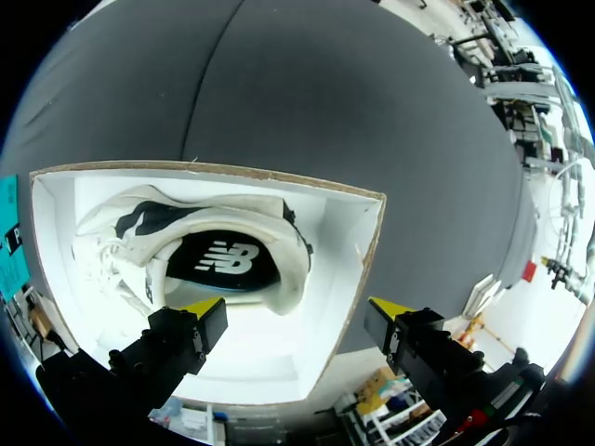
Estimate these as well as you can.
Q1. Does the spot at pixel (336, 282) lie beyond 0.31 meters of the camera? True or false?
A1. false

